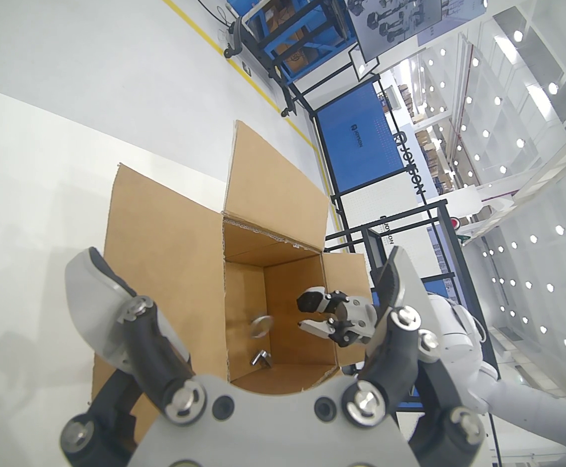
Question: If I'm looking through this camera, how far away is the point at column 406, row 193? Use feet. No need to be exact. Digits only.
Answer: 10

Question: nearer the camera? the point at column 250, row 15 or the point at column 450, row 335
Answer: point at column 450, row 335

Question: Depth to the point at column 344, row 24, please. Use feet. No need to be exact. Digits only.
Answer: 7

